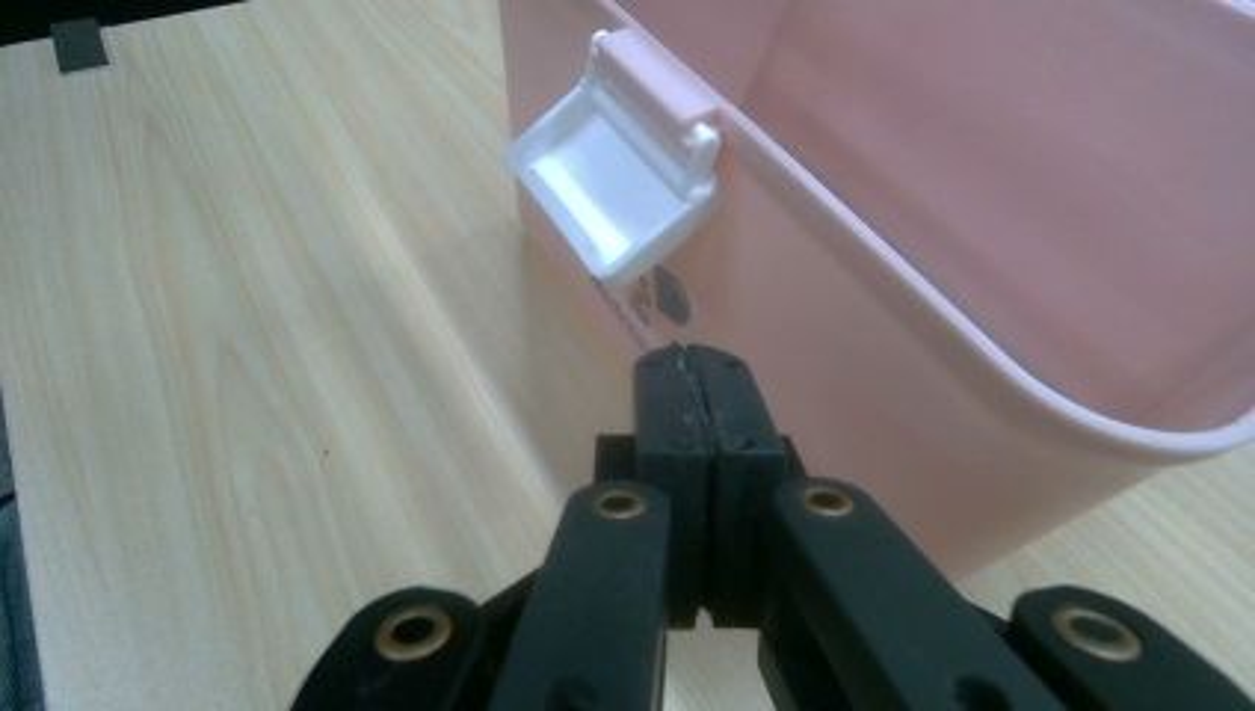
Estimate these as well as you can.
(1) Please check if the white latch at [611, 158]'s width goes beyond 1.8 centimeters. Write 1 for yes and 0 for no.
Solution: 1
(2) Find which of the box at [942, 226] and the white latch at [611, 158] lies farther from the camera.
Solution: box
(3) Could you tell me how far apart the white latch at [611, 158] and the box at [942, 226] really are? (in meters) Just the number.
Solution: 0.185
